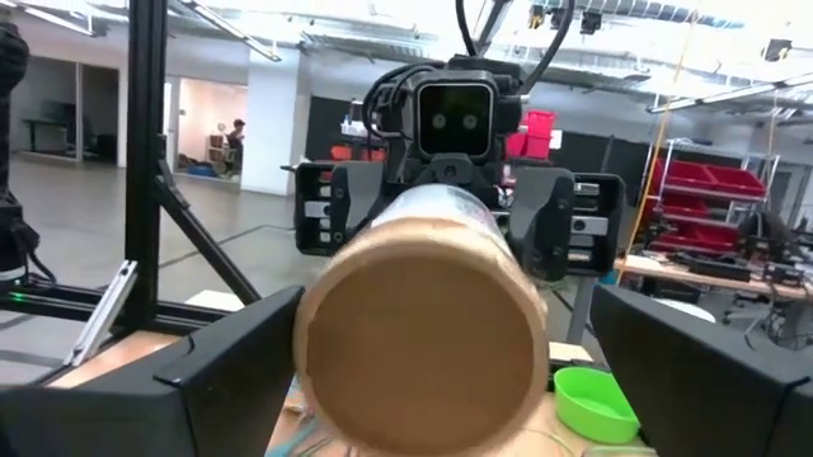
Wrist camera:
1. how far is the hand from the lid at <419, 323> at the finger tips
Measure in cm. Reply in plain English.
1.7 cm.
